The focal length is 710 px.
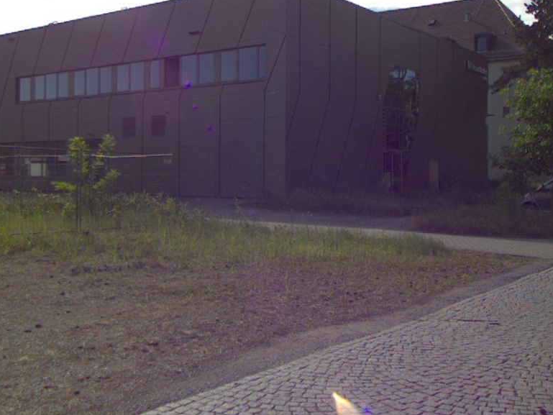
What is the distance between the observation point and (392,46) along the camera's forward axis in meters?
41.8

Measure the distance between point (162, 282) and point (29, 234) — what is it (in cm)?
582

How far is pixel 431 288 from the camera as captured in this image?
9168 mm

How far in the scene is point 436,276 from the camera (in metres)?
10.2

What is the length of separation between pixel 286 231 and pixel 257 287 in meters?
6.02

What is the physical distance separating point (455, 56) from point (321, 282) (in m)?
43.0

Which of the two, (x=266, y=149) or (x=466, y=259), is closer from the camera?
(x=466, y=259)

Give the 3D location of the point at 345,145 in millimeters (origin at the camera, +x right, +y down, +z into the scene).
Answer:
(3568, -3147, 37439)

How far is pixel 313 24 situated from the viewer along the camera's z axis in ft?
113

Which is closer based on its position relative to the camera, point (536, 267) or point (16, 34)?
point (536, 267)

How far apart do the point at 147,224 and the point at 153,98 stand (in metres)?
23.0

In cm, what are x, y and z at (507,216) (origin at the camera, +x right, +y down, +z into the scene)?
(615, 21, 1946)

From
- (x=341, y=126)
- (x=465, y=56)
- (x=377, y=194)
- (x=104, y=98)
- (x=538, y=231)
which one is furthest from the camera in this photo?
(x=465, y=56)

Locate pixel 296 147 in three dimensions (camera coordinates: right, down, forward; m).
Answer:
(0.93, -2.73, 33.60)

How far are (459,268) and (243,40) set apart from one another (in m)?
24.6

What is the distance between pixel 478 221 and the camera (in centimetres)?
1911

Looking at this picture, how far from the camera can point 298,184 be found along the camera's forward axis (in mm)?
27643

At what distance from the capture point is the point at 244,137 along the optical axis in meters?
33.8

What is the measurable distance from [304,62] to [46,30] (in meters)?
17.9

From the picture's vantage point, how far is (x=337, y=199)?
1036 inches

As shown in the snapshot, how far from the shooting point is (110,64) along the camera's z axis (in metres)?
39.2

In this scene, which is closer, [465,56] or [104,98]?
[104,98]

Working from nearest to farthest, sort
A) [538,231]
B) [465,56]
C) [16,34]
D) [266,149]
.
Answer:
1. [538,231]
2. [266,149]
3. [16,34]
4. [465,56]
